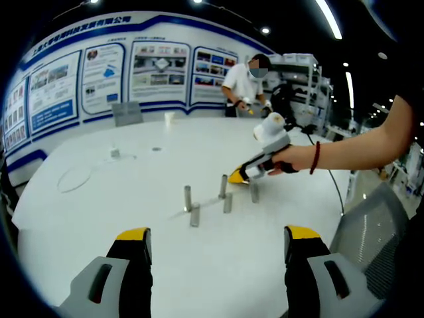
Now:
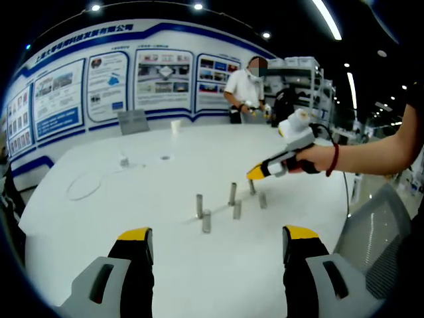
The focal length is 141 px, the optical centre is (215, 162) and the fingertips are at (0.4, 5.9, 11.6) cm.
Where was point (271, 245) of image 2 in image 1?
[263, 242]
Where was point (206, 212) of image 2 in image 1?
[195, 205]
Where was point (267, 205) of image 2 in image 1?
[259, 199]
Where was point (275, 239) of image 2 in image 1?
[269, 235]
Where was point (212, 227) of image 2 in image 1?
[201, 221]
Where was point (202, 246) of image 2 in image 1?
[192, 241]
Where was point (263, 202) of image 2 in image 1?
[255, 196]
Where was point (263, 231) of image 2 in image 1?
[256, 226]
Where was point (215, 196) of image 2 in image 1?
[205, 188]
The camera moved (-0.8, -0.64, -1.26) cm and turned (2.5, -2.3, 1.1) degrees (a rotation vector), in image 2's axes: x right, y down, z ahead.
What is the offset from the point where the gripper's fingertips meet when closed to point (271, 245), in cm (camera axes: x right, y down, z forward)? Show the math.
In image 1: (263, 242)
Lens distortion: too large to triangulate
Depth by eye ≈ 21.2 cm
Right of the camera ≈ 10.3 cm
Down from the camera ≈ 15.4 cm
Offset = (right, down, depth) - fingertips = (10.3, 15.4, 21.2) - (0.4, 5.9, 11.6) = (9.9, 9.5, 9.6) cm
Between the fingers? no
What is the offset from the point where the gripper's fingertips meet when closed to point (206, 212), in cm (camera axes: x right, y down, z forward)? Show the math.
In image 1: (195, 205)
Lens distortion: small
With the camera's turn undone = (195, 205) rotated by (-2.5, 2.3, -1.1) degrees = (201, 212)
Shift in x = 201 - 206 = -5 px, too small to triangulate
Depth by eye ≈ 29.3 cm
Right of the camera ≈ -2.0 cm
Down from the camera ≈ 10.9 cm
Offset = (right, down, depth) - fingertips = (-2.0, 10.9, 29.3) - (0.4, 5.9, 11.6) = (-2.4, 5.0, 17.7) cm
Between the fingers? no
